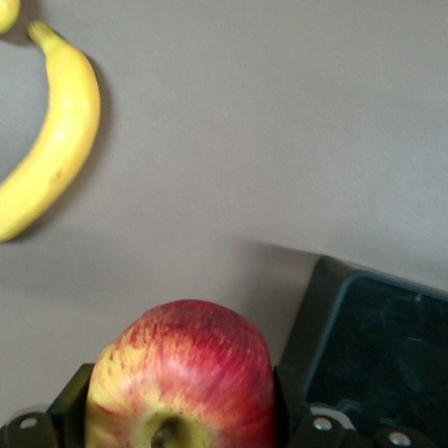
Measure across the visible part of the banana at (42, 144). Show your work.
Real span: about 16.6 cm
Edge pixels: (16, 236), (72, 46)
Span in pixels = sqrt((72 - 16)^2 + (236 - 46)^2) = 198 px
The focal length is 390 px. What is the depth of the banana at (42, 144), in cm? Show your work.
Distance = focal length * real span / span in pixels = 390 * 16.6 / 198 = 32.7 cm
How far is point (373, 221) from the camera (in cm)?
34.9
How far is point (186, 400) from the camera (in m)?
0.123
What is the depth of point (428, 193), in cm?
34.4
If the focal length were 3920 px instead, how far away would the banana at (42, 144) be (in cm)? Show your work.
Distance = focal length * real span / span in pixels = 3920 * 16.6 / 198 = 328.6 cm
